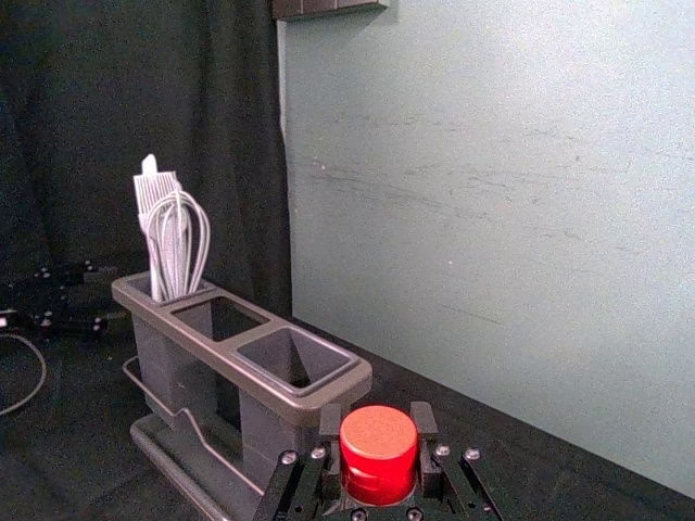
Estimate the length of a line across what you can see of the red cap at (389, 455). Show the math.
Actual size: about 2.5 cm
Opposite edges: (340, 455), (417, 455)
Size in the image = 417 - 340 = 77 px
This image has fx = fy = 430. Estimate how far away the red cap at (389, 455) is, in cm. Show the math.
Distance = focal length * actual size / size in the image = 430 * 2.5 / 77 = 14.0 cm
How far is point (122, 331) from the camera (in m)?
0.59
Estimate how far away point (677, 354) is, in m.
0.60
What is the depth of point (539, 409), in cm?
75.0
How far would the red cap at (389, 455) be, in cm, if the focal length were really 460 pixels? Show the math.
Distance = focal length * actual size / size in the image = 460 * 2.5 / 77 = 14.9 cm
